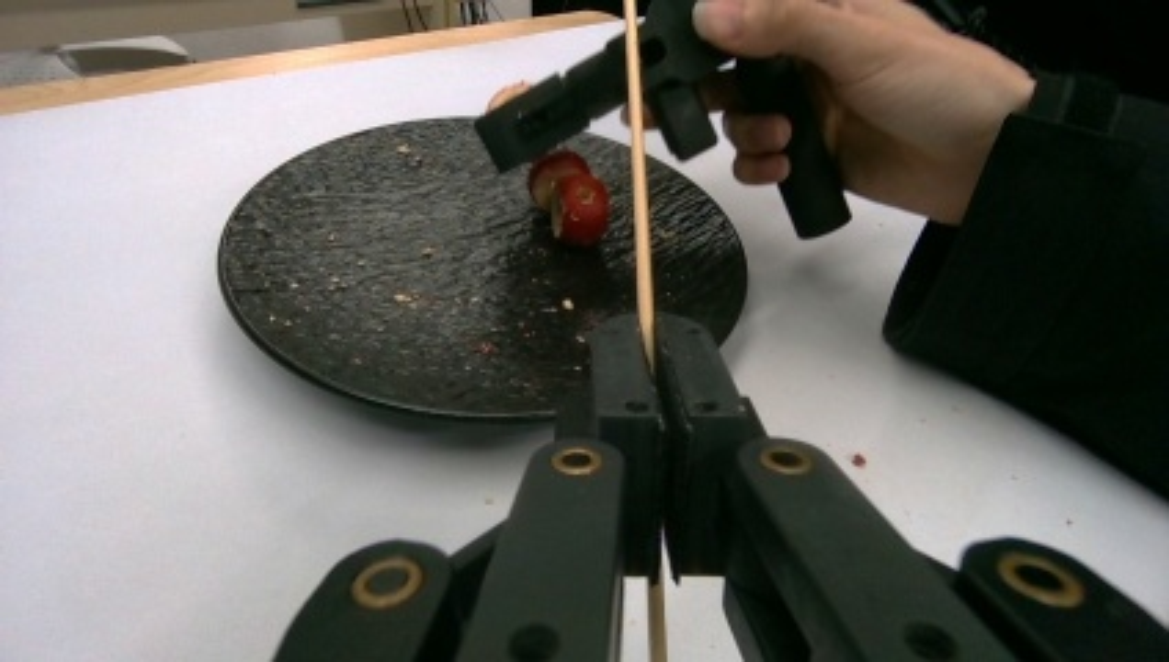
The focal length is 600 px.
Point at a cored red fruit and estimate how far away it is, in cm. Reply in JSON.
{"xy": [577, 188], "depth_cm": 25.1}
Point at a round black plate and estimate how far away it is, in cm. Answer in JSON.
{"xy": [406, 291], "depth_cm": 23.1}
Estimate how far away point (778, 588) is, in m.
0.06
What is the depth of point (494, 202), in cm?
28.5
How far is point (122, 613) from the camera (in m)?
0.15
